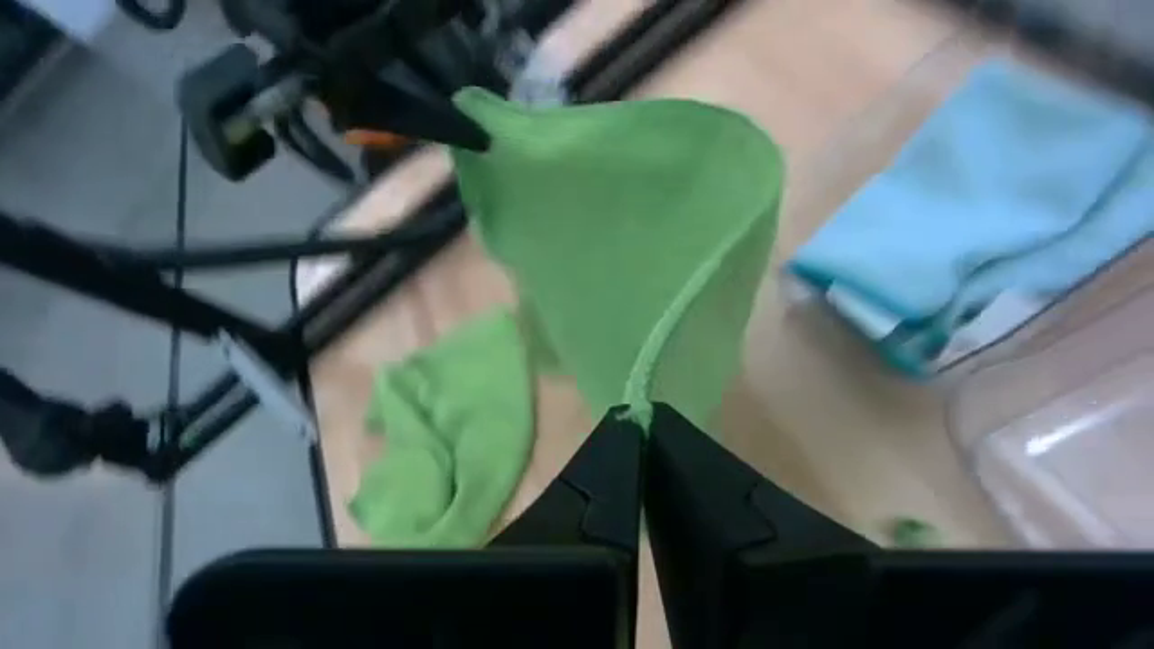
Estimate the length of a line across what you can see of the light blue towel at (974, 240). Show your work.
True size ~ 17.6 cm
Edges: (896, 321), (1114, 98)
Size in pixels = sqrt((1114 - 896)**2 + (321 - 98)**2) = 312 px
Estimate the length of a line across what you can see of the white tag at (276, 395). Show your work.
True size ~ 14.6 cm
Edges: (216, 341), (318, 433)
Size in pixels = sqrt((318 - 216)**2 + (433 - 341)**2) = 137 px
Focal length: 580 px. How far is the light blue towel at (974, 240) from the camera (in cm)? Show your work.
Distance from the camera = focal length * true size / size in pixels = 580 * 17.6 / 312 = 32.7 cm
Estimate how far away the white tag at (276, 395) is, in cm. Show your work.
Distance from the camera = focal length * true size / size in pixels = 580 * 14.6 / 137 = 61.8 cm
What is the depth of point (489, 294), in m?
0.602
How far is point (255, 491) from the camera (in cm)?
203.8
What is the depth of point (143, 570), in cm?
216.3
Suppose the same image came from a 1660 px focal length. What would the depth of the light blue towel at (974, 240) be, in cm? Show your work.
Distance from the camera = focal length * true size / size in pixels = 1660 * 17.6 / 312 = 93.6 cm
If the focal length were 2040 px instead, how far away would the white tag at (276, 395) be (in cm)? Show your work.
Distance from the camera = focal length * true size / size in pixels = 2040 * 14.6 / 137 = 217.4 cm
